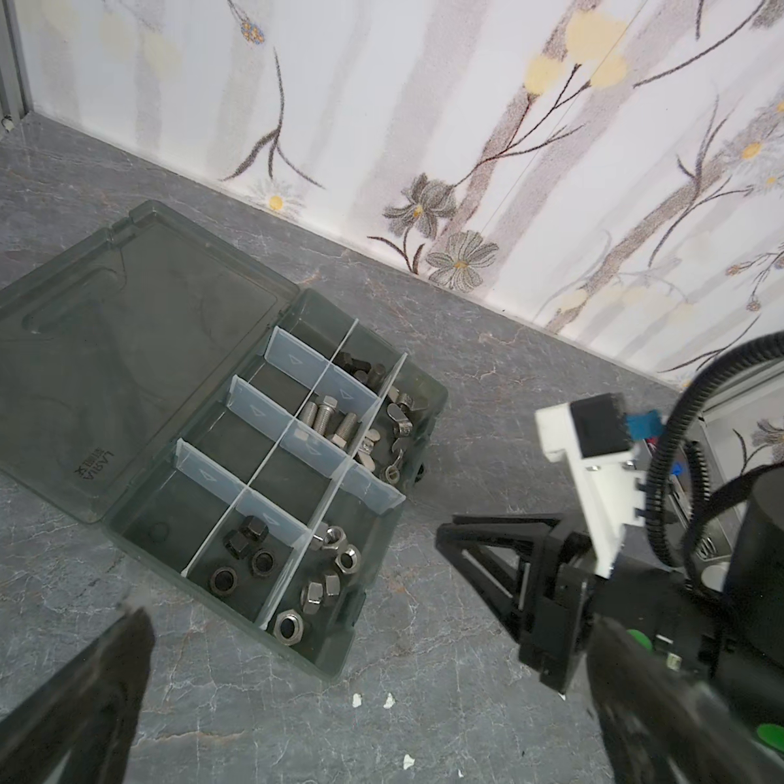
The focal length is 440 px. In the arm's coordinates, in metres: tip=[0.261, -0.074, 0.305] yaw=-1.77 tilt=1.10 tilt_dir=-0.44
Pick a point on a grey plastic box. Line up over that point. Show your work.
Grey plastic box: pixel (125, 379)
Where the gripper would land: (190, 682)
Offset right in the image ≈ -0.100 m
Offset up in the image ≈ 0.219 m
Image right, in the arm's axes = (cos(yaw), sin(yaw)) = (cos(-1.77), sin(-1.77)) = (-0.198, -0.980)
Image up, in the arm's axes = (-sin(yaw), cos(yaw)) = (0.980, -0.198)
Move = offset right × image right + offset up × image up = -0.100 × (-0.198, -0.980) + 0.219 × (0.980, -0.198) = (0.234, 0.055) m
Goal = tip + move = (0.261, -0.074) + (0.234, 0.055) = (0.495, -0.019) m
Distance to move = √(0.234² + 0.055²) = 0.240 m
Already lined up (within 0.02 m)? 0.240 ≥ 0.02, so no
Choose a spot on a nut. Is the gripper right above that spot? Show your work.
Nut: pixel (295, 622)
Where the gripper would land: (190, 682)
Offset right in the image ≈ 0.073 m
Offset up in the image ≈ 0.038 m
Image right, in the arm's axes = (cos(yaw), sin(yaw)) = (cos(-1.77), sin(-1.77)) = (-0.198, -0.980)
Image up, in the arm's axes = (-sin(yaw), cos(yaw)) = (0.980, -0.198)
Move = offset right × image right + offset up × image up = 0.073 × (-0.198, -0.980) + 0.038 × (0.980, -0.198) = (0.023, -0.079) m
Goal = tip + move = (0.261, -0.074) + (0.023, -0.079) = (0.284, -0.153) m
Distance to move = √(0.023² + (-0.079)²) = 0.082 m
Lined up (within 0.02 m)? 0.082 ≥ 0.02, so no
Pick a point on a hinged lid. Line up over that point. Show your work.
Hinged lid: pixel (68, 374)
Where the gripper would land: (190, 682)
Offset right in the image ≈ -0.144 m
Offset up in the image ≈ 0.215 m
Image right, in the arm's axes = (cos(yaw), sin(yaw)) = (cos(-1.77), sin(-1.77)) = (-0.198, -0.980)
Image up, in the arm's axes = (-sin(yaw), cos(yaw)) = (0.980, -0.198)
Move = offset right × image right + offset up × image up = -0.144 × (-0.198, -0.980) + 0.215 × (0.980, -0.198) = (0.239, 0.099) m
Goal = tip + move = (0.261, -0.074) + (0.239, 0.099) = (0.500, 0.025) m
Distance to move = √(0.239² + 0.099²) = 0.259 m
Already lined up (within 0.02 m)? 0.259 ≥ 0.02, so no
